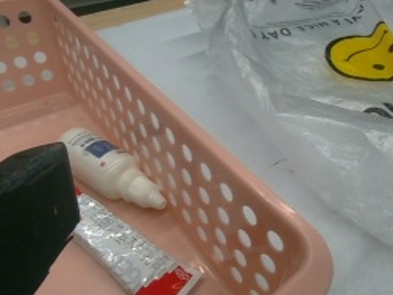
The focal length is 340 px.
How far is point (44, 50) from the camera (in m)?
0.27
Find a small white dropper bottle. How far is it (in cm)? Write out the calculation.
Position in the image: (108, 166)
Opposite edges: (99, 192), (125, 151)
Apparent size = sqrt((125 - 99)^2 + (192 - 151)^2) = 49 px
Real size: about 3.0 cm
Depth = focal length * real size / apparent size = 340 * 3.0 / 49 = 20.8 cm
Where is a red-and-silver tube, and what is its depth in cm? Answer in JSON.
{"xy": [133, 258], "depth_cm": 18.3}
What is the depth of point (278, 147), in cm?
26.4
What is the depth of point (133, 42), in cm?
37.8
